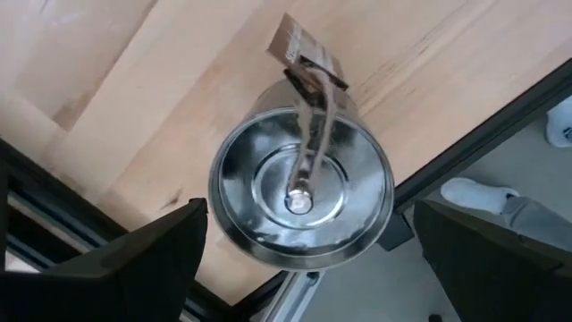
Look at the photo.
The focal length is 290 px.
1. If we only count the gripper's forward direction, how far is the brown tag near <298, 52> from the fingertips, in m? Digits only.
0.019
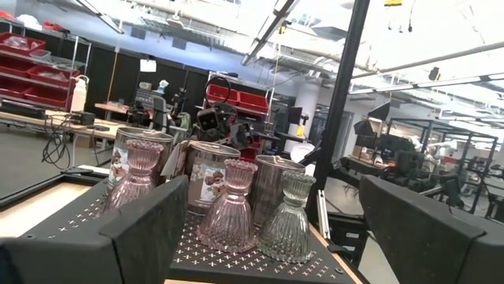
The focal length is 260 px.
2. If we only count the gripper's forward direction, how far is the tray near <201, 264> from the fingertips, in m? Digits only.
0.089
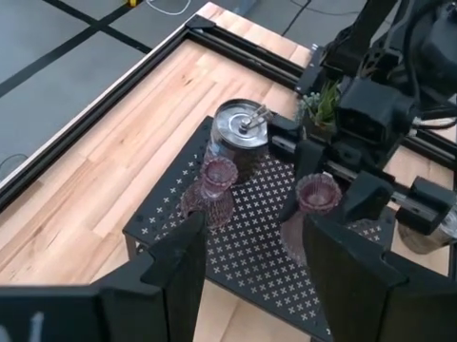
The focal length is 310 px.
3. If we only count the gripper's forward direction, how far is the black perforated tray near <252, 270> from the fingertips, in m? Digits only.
0.209
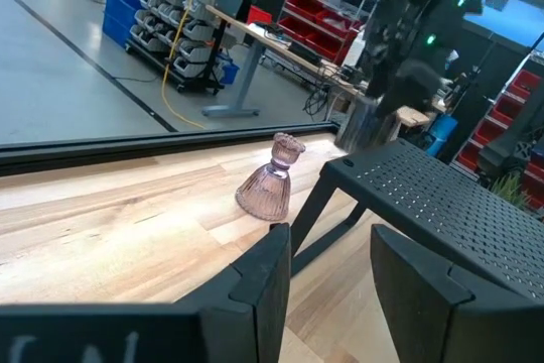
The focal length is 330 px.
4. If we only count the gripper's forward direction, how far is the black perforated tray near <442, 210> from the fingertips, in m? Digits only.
0.134
